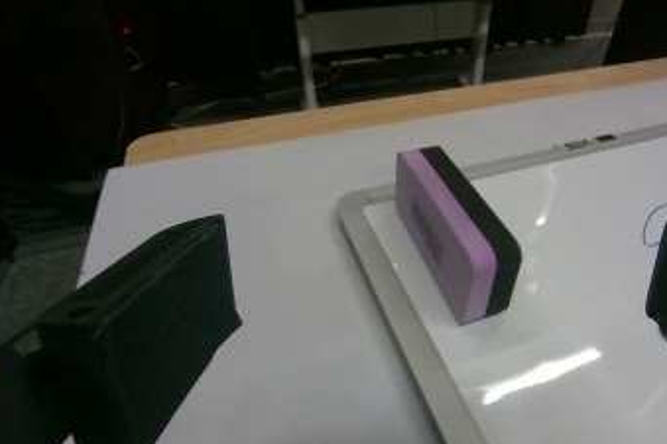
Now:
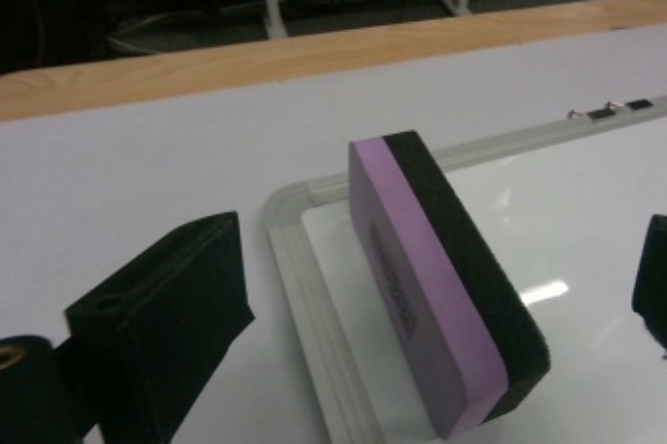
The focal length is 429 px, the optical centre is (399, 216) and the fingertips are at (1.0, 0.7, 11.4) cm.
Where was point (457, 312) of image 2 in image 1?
[466, 229]
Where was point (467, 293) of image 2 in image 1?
[473, 222]
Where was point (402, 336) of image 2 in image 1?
[433, 268]
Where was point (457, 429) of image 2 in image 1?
[469, 310]
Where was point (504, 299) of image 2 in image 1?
[496, 225]
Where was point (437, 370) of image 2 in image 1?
[456, 269]
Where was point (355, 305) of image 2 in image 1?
[401, 255]
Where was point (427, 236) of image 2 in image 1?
[450, 198]
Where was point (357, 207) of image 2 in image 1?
[401, 197]
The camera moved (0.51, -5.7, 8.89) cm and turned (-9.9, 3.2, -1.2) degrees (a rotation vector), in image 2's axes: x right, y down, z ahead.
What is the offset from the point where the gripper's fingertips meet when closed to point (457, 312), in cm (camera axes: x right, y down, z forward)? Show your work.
In image 1: (466, 229)
Lens distortion: small
Without the rotation = (466, 229) rotated by (9.9, -3.2, 1.2) degrees = (443, 156)
Parallax in y = 156 - 312 = -156 px
Pixels from centre = 156 - 216 = -60 px
Depth = (focal length * move down - pixels from centre * move ahead) / parallax = (429 * (-5.7) - (-60) * 8.89) / (-156) = (-2445.3 - (-533.4)) / (-156) = -1911.9 / (-156) = 12.3 cm
Right of the camera = (x - centre x) * depth / focal length = (457 - 399) * 12.3 / 429 = 1.7 cm
Down from the camera = (y - centre y) * depth / focal length = (312 - 216) * 12.3 / 429 = 2.8 cm
From the fingertips = (right, down, depth) - fingertips = (1.7, 2.8, 12.3) - (1.0, 0.7, 11.4) = (0.7, 2.1, 0.9) cm
Would closing now pinch that exact spot? no
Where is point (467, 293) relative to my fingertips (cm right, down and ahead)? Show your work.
In image 1: (473, 222)
Lens distortion: small
Without the rotation = (473, 222) rotated by (9.9, -3.2, 1.2) degrees = (450, 149)
Parallax in y = 149 - 293 = -144 px
Pixels from centre = 149 - 216 = -67 px
Depth = (focal length * move down - pixels from centre * move ahead) / parallax = (429 * (-5.7) - (-67) * 8.89) / (-144) = (-2445.3 - (-595.63)) / (-144) = -1849.67 / (-144) = 12.8 cm
Right of the camera = (x - centre x) * depth / focal length = (467 - 399) * 12.8 / 429 = 2.0 cm
Down from the camera = (y - centre y) * depth / focal length = (293 - 216) * 12.8 / 429 = 2.3 cm
From the fingertips = (right, down, depth) - fingertips = (2.0, 2.3, 12.8) - (1.0, 0.7, 11.4) = (1.0, 1.6, 1.4) cm
Would closing now pinch that exact spot? no
